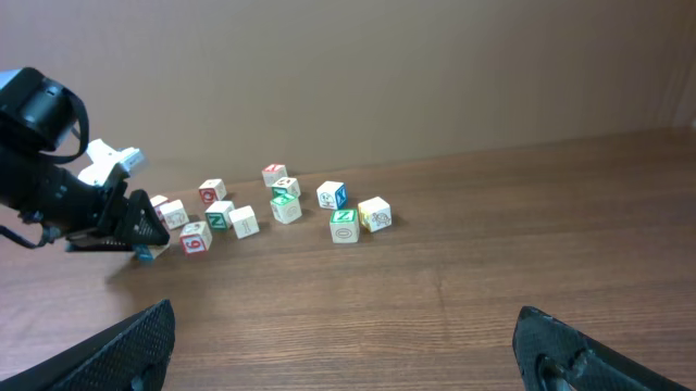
Quick one: lateral offset from the jaws to the green-faced cube located at (286, 207)? Answer in a sentence.
With respect to the gripper tips, the lateral displacement of the green-faced cube located at (286, 207) is 8.3 centimeters left.
The baseball cube located at (332, 196) — how far ahead of the fingertips along the approach axis? Answer in a sentence.
Looking down the gripper's axis, the fingertips are behind the baseball cube located at (332, 196) by 38.2 centimeters.
Along the gripper's pointing direction, would the green-faced cube located at (286, 207) lie beyond a 70 centimeters advance?
No
You're trying to reach the baseball cube located at (332, 196). Move left or right? Answer in a sentence.
To reach the baseball cube located at (332, 196), the hand has to go left.
